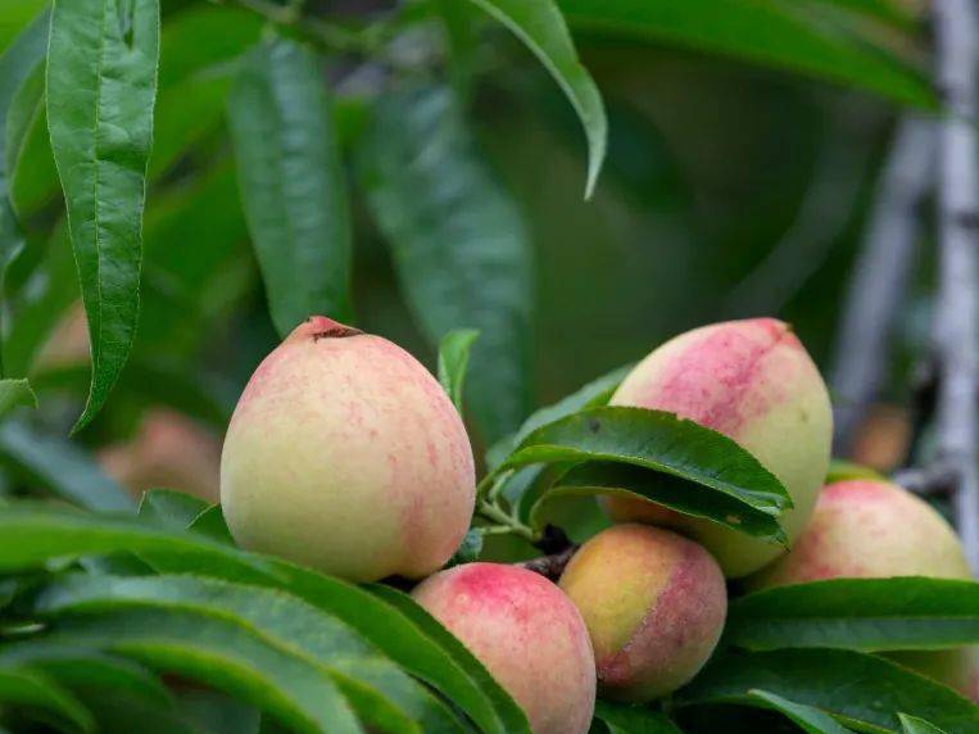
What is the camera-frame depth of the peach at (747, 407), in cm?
177.2
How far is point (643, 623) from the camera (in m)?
1.746
